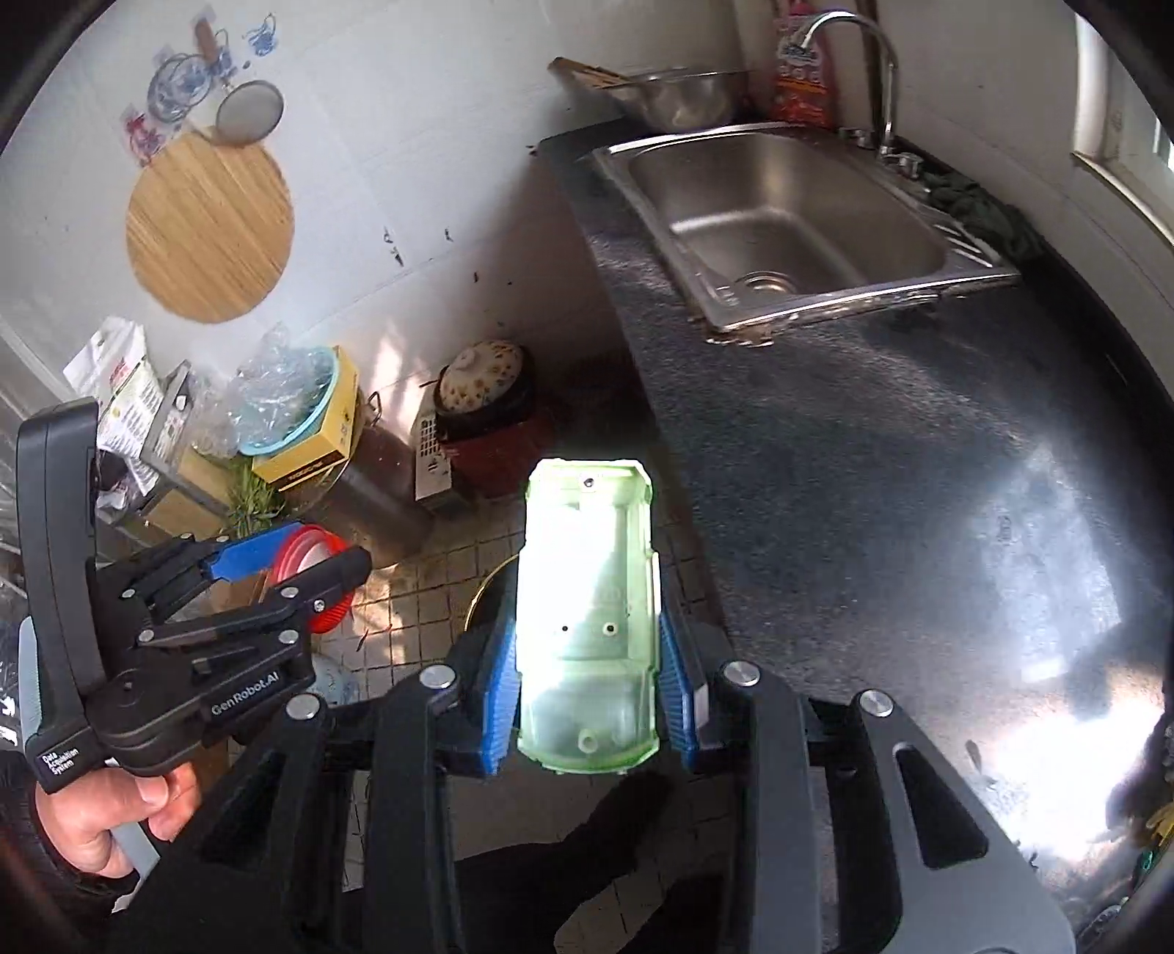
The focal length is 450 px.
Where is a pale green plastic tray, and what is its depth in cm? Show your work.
Pixel: (588, 568)
Opposite edges: (517, 616), (657, 617)
Span in pixels = sqrt((657 - 517)^2 + (617 - 616)^2) = 140 px
Physical span ≈ 3.2 cm
Distance from the camera = focal length * physical span / span in pixels = 450 * 3.2 / 140 = 10.3 cm
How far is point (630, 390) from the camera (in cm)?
110.9
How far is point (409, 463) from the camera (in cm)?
118.2
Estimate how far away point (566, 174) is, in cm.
56.8
